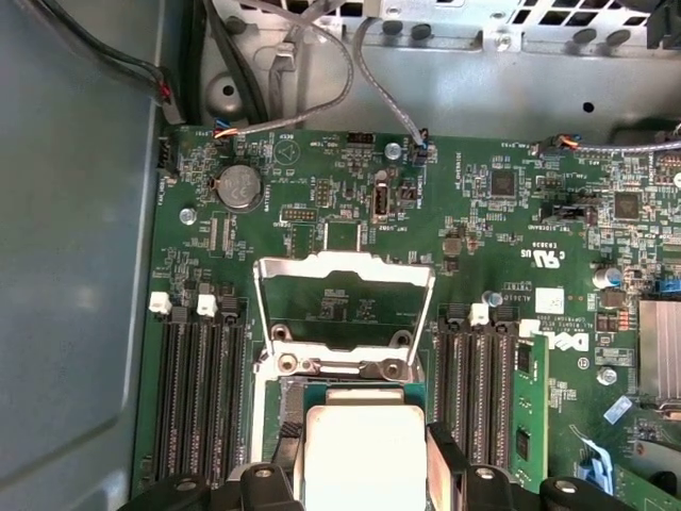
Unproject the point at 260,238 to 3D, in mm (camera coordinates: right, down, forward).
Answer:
(-38, -10, 196)

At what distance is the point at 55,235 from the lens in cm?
13.5

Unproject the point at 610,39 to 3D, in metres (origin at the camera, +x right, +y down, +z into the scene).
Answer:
(0.139, -0.114, 0.214)

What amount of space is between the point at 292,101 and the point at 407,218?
8.8cm

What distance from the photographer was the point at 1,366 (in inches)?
4.56

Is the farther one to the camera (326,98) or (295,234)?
(326,98)

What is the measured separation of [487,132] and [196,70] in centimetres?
15.5

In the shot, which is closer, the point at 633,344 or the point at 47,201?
the point at 47,201

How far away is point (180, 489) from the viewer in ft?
0.33

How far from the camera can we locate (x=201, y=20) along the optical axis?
0.22 meters

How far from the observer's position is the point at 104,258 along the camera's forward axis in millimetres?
164

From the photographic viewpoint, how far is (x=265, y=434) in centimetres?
18.7

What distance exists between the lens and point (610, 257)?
7.59 inches

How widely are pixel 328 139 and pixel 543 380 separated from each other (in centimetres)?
13.8

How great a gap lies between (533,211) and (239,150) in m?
0.14

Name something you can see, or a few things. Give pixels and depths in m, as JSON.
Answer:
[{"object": "motherboard", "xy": [318, 202], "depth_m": 0.197}, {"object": "cpu", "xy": [362, 457], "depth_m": 0.139}]

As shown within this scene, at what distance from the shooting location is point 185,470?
0.608 ft
